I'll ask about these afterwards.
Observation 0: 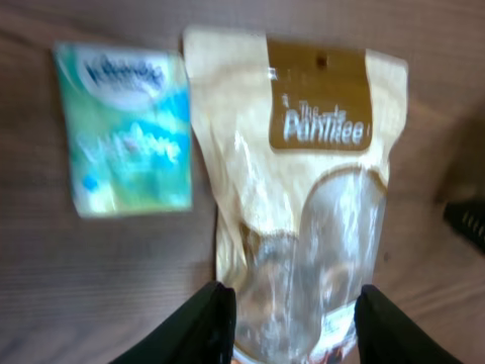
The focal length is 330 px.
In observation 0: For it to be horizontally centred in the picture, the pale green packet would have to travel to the right.
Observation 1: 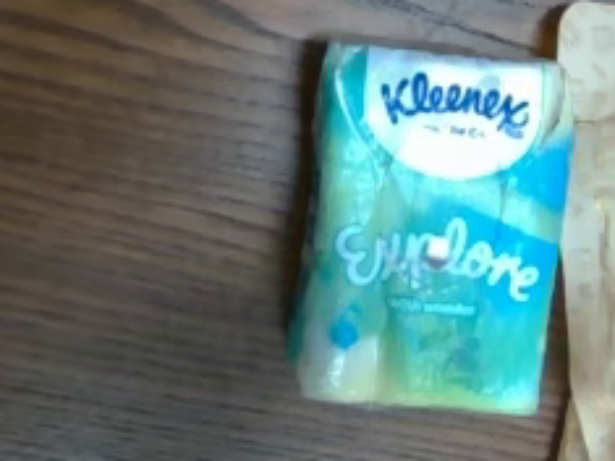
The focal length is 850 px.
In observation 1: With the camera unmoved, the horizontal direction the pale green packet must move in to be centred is left.
